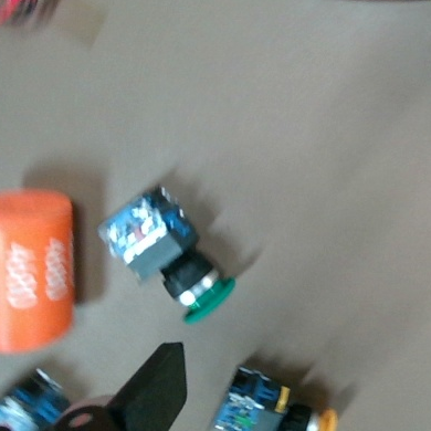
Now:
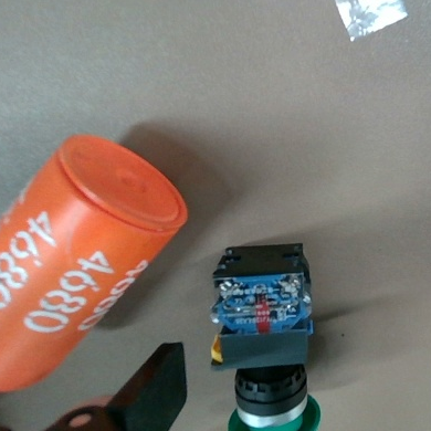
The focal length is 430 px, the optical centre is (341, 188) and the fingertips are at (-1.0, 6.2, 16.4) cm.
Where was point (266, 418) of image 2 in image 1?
[189, 293]
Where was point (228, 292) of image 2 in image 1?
[111, 233]
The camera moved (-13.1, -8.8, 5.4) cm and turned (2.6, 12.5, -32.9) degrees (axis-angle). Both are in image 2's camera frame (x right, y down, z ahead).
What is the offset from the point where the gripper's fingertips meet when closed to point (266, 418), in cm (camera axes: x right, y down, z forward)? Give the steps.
Same point in image 1: (189, 293)
Lens distortion: small
Without the rotation = (189, 293) rotated by (-2.6, -12.5, 32.9) degrees = (31, 185)
Shift in x = 31 - 266 = -235 px
Pixels from centre = 31 - 341 = -310 px
Depth = (focal length × move right - pixels from centre × move ahead) / shift = (430 × (-13.1) - (-310) × 5.4) / (-235) = (-5633 - (-1674)) / (-235) = -3959 / (-235) = 16.8 cm
Right of the camera = (x - centre x) × depth / focal length = (266 - 341) × 16.8 / 430 = -2.9 cm
Down from the camera = (y - centre y) × depth / focal length = (418 - 188) × 16.8 / 430 = 9.0 cm
From the fingertips = (right, down, depth) - fingertips = (-2.9, 9.0, 16.8) - (-1.0, 6.2, 16.4) = (-1.9, 2.8, 0.4) cm
Would the fingertips close on that exact spot? no
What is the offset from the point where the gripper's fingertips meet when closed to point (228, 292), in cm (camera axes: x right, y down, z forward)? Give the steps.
Same point in image 1: (111, 233)
Lens distortion: small
Without the rotation = (111, 233) rotated by (-2.6, -12.5, 32.9) degrees = (-13, 78)
Shift in x = -13 - 228 = -241 px
Pixels from centre = -13 - 341 = -354 px
Depth = (focal length × move right - pixels from centre × move ahead) / shift = (430 × (-13.1) - (-354) × 5.4) / (-241) = (-5633 - (-1911.6)) / (-241) = -3721.4 / (-241) = 15.4 cm
Right of the camera = (x - centre x) × depth / focal length = (228 - 341) × 15.4 / 430 = -4.0 cm
Down from the camera = (y - centre y) × depth / focal length = (292 - 188) × 15.4 / 430 = 3.7 cm
From the fingertips = (right, down, depth) - fingertips = (-4.0, 3.7, 15.4) - (-1.0, 6.2, 16.4) = (-3.0, -2.5, -1.0) cm
Would the fingertips close on that exact spot? no
